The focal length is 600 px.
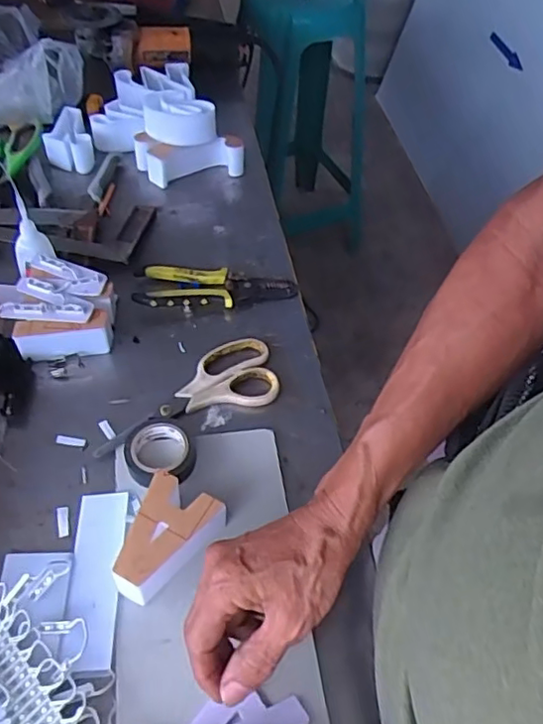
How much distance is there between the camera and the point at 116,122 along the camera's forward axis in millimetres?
795

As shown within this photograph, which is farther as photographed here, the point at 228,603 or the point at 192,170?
the point at 192,170

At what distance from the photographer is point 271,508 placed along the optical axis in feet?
1.62

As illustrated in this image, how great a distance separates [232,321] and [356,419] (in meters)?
0.86

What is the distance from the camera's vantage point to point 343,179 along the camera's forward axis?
2157 mm

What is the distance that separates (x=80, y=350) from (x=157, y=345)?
0.07 m

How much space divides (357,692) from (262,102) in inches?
41.42

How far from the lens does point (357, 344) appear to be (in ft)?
5.39

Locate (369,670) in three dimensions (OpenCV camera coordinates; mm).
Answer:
(72, 228, 454)

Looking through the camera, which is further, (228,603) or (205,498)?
(205,498)

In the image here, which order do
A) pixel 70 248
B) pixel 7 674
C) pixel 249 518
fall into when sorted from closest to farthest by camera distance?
pixel 7 674 → pixel 249 518 → pixel 70 248

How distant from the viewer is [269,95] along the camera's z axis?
118.4 centimetres

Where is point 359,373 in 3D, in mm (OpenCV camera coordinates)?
(226, 28, 1568)

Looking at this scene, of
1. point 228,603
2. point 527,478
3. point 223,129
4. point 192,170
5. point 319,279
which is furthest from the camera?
point 319,279

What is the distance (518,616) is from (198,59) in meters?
0.94

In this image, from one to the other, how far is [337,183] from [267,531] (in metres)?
1.91

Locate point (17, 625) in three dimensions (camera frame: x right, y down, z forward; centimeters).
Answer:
(-17.8, 18.4, 42.0)

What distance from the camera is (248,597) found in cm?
36.4

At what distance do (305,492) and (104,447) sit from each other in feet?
0.58

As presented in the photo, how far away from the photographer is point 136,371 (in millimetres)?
584

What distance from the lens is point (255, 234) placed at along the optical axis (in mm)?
722

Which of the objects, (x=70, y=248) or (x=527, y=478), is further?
(x=70, y=248)

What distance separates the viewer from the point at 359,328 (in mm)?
1667
